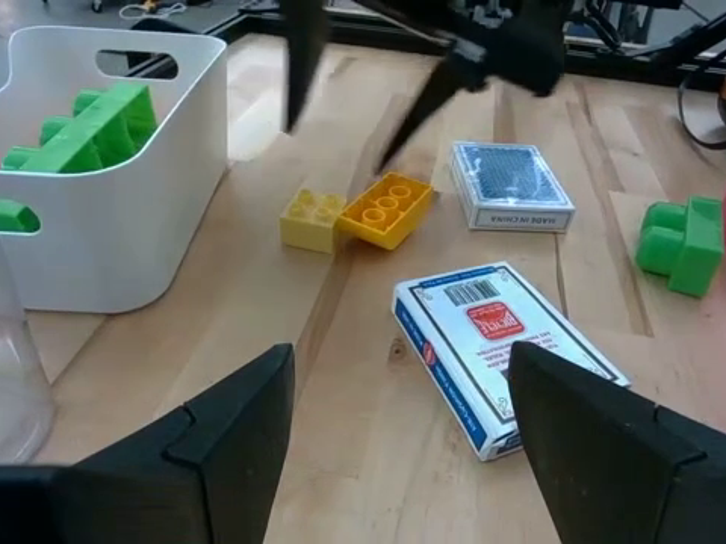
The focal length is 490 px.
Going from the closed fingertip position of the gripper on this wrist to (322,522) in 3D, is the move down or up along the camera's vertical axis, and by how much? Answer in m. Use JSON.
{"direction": "down", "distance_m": 0.069}

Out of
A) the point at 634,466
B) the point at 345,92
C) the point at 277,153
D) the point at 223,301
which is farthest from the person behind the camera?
the point at 345,92

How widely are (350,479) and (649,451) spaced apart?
0.14 m

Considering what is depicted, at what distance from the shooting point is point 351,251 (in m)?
0.29

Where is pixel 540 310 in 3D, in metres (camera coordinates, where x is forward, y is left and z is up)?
(0.233, -0.085, -0.018)

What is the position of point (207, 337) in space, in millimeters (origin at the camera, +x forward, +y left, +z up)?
(235, 74, -32)

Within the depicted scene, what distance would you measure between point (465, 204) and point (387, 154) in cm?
7.3

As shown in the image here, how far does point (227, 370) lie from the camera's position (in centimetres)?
22.1

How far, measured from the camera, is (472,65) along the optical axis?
0.25 m

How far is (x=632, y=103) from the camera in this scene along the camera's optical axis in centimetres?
50.9

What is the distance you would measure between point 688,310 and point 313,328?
0.21 meters

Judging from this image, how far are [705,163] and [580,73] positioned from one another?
0.713 ft

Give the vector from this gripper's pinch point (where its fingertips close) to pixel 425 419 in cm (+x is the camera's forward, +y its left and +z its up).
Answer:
(9.9, -1.7, -4.3)

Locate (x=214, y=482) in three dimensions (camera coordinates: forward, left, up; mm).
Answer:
(63, 19, -27)

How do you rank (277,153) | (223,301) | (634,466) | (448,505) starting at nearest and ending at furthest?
(634,466)
(448,505)
(223,301)
(277,153)

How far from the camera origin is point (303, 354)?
0.23 m

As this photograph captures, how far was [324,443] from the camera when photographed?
0.20 metres

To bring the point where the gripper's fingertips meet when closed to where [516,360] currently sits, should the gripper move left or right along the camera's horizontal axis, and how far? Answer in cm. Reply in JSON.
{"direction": "right", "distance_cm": 2.2}

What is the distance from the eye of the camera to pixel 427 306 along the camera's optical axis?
9.15 inches

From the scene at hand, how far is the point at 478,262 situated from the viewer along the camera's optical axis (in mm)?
292

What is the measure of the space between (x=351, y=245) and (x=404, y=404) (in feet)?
0.38

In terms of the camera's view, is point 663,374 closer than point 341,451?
No

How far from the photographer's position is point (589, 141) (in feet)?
1.43

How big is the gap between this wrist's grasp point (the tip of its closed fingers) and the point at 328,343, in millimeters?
131

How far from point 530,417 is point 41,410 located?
0.19 metres

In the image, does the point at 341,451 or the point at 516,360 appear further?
the point at 341,451

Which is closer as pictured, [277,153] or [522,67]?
[522,67]
